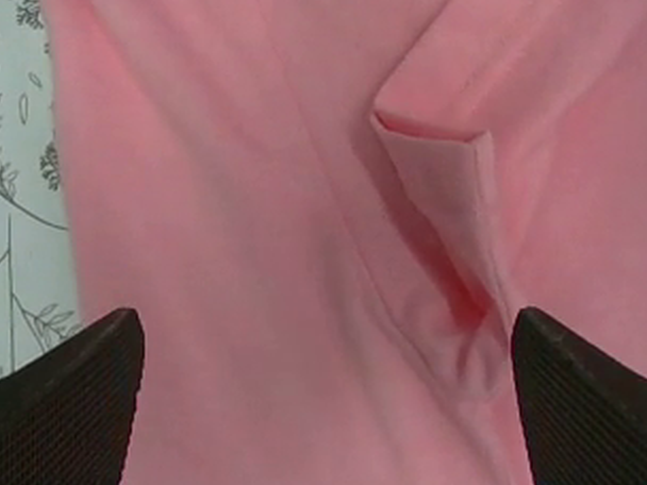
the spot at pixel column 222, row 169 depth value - 25 centimetres
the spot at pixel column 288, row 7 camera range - 24 centimetres
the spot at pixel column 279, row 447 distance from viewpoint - 25 centimetres
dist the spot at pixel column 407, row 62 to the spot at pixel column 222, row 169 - 6 centimetres
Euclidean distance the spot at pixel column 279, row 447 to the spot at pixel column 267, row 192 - 7 centimetres
